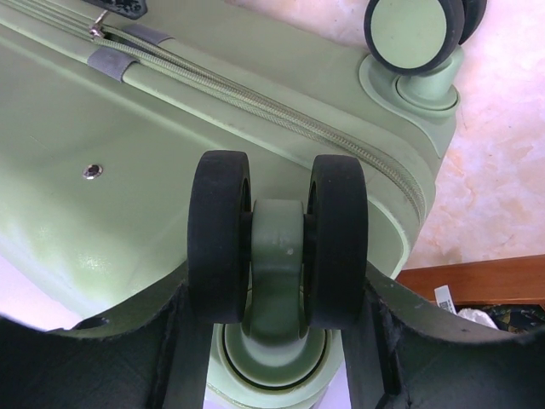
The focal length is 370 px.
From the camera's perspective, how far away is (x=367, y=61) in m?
0.254

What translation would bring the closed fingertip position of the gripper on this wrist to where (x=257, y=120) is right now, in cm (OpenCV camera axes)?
(-1.0, -6.5, 5.2)

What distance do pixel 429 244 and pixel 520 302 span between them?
0.102 m

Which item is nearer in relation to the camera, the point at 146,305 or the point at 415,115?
the point at 146,305

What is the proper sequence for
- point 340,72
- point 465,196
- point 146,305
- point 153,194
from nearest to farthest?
1. point 146,305
2. point 153,194
3. point 340,72
4. point 465,196

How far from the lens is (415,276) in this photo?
16.38 inches

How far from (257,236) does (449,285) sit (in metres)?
0.329

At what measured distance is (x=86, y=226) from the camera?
0.562ft

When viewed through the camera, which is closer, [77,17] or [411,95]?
[411,95]

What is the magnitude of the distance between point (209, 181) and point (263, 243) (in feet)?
0.075

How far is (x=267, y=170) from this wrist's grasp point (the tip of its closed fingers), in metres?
0.047

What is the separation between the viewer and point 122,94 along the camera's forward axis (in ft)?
0.721

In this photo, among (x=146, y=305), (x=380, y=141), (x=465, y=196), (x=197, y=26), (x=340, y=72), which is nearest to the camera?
(x=146, y=305)

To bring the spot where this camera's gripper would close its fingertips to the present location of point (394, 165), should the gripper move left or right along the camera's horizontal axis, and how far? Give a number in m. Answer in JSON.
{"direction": "right", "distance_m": 0.061}

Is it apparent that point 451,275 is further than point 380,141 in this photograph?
Yes

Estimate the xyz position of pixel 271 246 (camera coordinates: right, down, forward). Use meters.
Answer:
(0.000, 0.012, 0.104)

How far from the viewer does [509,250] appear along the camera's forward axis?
33.3 cm

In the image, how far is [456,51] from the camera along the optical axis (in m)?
0.211

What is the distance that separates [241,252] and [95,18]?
0.234 meters

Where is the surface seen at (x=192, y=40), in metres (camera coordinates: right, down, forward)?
(-0.060, -0.124, 0.279)

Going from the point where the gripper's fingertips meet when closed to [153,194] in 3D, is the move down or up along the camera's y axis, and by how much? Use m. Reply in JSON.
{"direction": "up", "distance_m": 0.024}

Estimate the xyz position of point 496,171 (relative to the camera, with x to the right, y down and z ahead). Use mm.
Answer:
(177, -26, 287)

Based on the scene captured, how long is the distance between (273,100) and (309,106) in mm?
21

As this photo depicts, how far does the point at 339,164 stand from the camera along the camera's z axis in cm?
10.8

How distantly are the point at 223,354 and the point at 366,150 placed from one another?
120 millimetres

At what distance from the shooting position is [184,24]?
0.293 metres

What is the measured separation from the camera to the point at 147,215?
0.561ft
